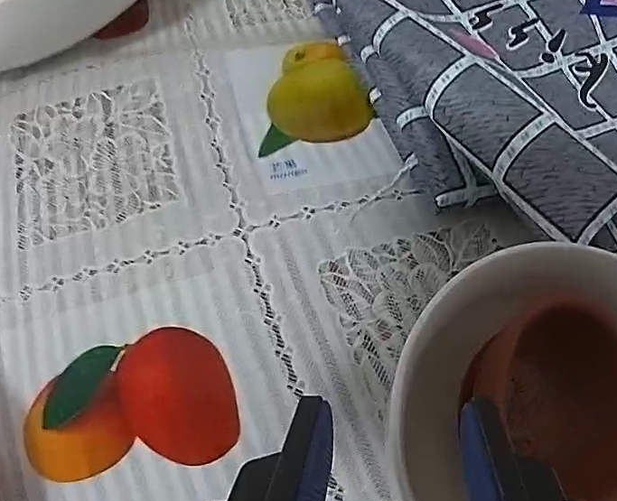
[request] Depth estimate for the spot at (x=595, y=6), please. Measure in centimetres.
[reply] ~27 centimetres
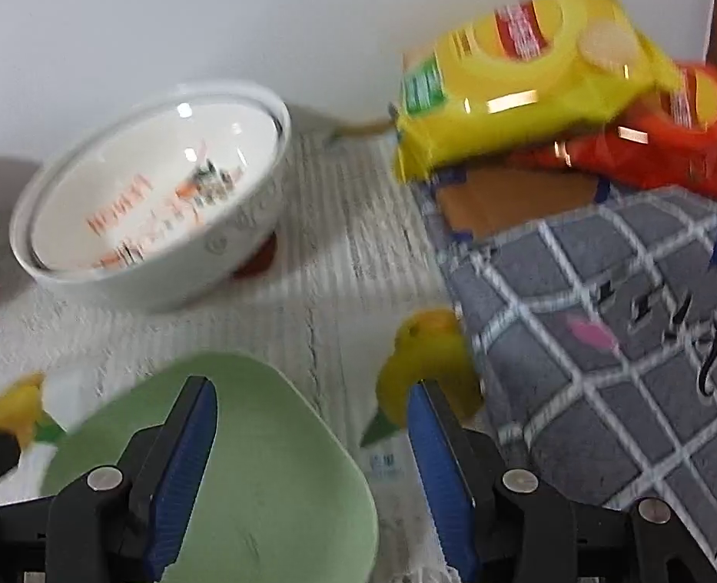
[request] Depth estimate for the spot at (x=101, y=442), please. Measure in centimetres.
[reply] ~20 centimetres
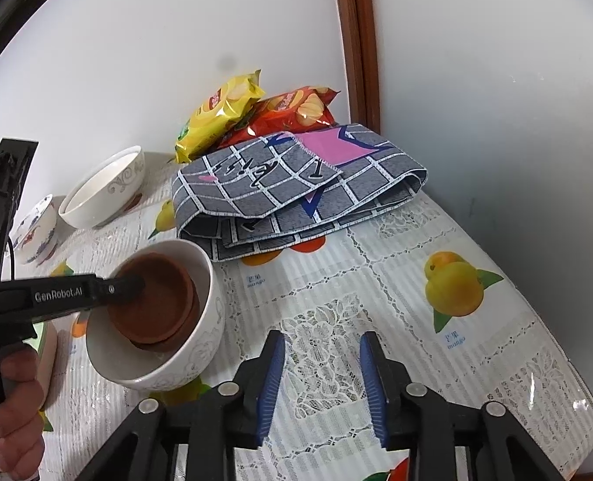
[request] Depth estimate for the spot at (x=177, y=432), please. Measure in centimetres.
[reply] ~6 centimetres
